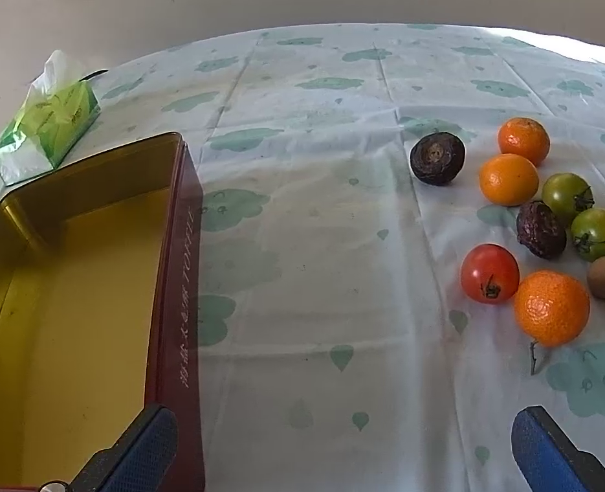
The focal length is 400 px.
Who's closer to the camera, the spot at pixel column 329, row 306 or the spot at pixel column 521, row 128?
spot at pixel column 329, row 306

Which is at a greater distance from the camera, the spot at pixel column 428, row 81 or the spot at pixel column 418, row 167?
spot at pixel column 428, row 81

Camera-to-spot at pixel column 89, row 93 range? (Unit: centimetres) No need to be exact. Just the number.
43

